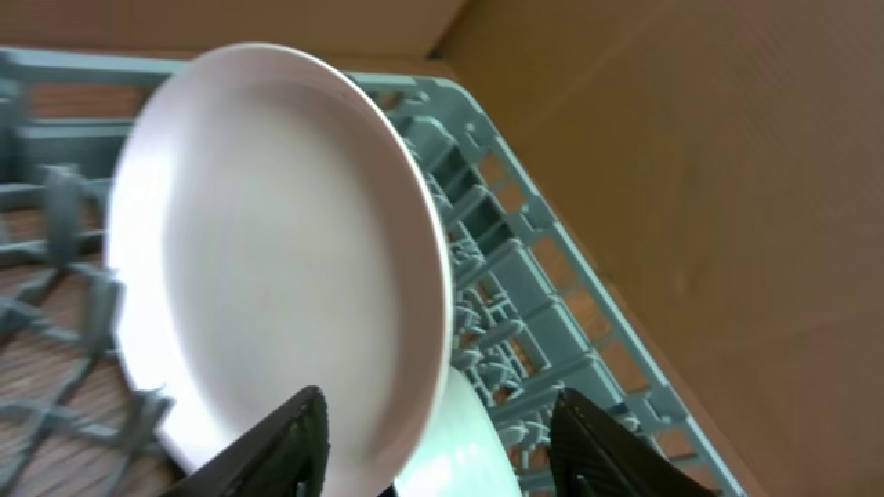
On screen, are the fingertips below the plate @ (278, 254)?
Yes.
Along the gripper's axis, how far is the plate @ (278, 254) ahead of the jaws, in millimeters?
99 mm.
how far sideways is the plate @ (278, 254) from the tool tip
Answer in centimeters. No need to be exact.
Left by 7 cm.
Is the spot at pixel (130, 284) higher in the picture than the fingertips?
Yes.
